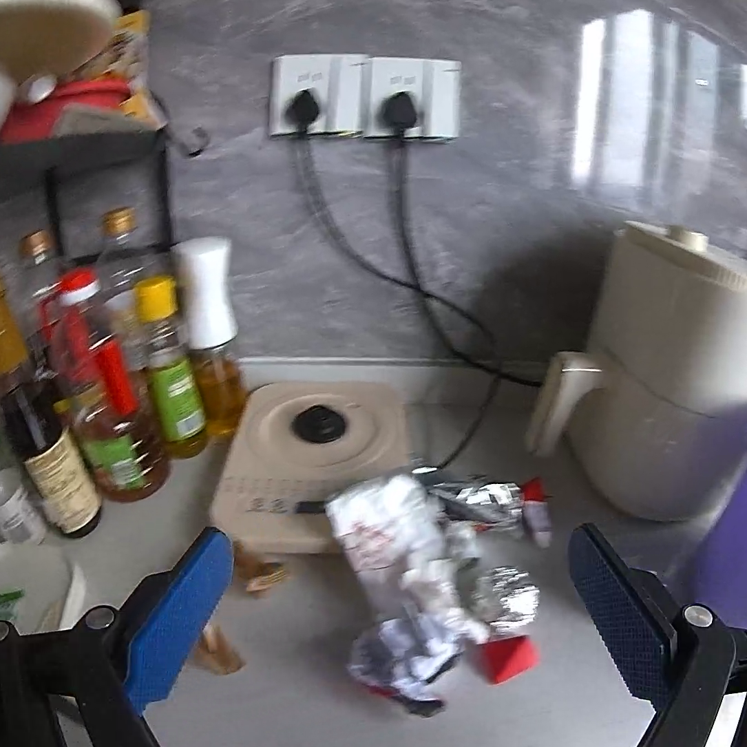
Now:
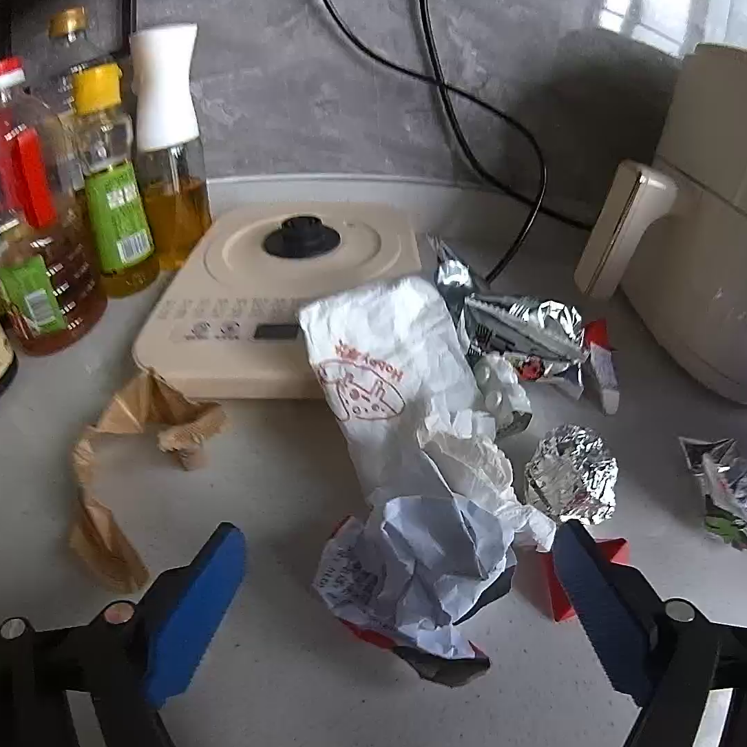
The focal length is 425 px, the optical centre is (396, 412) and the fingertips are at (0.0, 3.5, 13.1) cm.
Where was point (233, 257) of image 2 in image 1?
[270, 438]
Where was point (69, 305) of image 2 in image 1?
[146, 469]
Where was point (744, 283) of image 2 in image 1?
[650, 439]
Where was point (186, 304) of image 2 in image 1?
[242, 481]
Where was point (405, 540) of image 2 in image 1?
[393, 640]
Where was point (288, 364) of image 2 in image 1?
[320, 532]
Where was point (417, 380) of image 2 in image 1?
[404, 542]
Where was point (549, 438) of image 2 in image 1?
[485, 577]
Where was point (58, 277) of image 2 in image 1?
[138, 449]
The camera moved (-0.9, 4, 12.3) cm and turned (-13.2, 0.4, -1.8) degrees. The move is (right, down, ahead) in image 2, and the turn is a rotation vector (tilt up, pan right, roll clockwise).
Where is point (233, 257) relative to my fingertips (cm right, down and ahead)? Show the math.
Match in image 1: (270, 438)
Lens distortion: too large to triangulate
Depth by eye ~ 27.0 cm
Right of the camera ~ -11.5 cm
Down from the camera ~ -11.0 cm
Offset = (right, down, depth) - fingertips = (-11.5, -11.0, 27.0) - (0.0, 3.5, 13.1) = (-11.5, -14.5, 13.9) cm
Between the fingers? no
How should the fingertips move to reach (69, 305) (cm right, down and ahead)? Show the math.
Match in image 1: (146, 469)
Lens distortion: too large to triangulate
Depth by eye ~ 22.2 cm
Right of the camera ~ -22.7 cm
Down from the camera ~ -7.4 cm
Offset = (right, down, depth) - fingertips = (-22.7, -7.4, 22.2) - (0.0, 3.5, 13.1) = (-22.7, -10.9, 9.1) cm
Between the fingers? no
